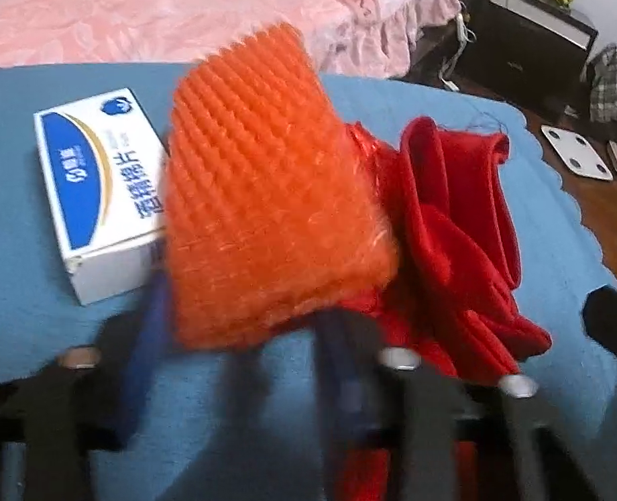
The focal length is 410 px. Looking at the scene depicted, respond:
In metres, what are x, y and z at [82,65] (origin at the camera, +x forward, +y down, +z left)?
(0.252, -0.136, 0.168)

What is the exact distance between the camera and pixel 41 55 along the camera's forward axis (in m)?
0.333

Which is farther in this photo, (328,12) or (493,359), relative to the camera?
(328,12)

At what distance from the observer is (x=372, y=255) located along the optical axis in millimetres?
102

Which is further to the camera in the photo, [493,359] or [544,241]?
[544,241]

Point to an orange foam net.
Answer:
[271, 198]

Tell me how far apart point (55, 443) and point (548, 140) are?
170.6 cm

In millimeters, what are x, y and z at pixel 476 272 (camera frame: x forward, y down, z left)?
(117, 8, -51)

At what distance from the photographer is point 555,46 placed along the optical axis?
4.249ft

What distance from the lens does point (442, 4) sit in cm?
114.4

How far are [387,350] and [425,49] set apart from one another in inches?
48.02

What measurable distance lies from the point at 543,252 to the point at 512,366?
0.400 ft

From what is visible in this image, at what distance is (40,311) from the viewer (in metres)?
0.136

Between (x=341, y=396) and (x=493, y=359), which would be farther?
(x=493, y=359)

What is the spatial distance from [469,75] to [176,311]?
1807 mm

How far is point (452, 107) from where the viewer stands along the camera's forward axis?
0.994 feet

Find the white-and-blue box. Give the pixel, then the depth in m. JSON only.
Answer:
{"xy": [96, 185], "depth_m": 0.143}

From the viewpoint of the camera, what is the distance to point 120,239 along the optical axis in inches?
5.14

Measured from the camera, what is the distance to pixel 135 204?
14.1 cm
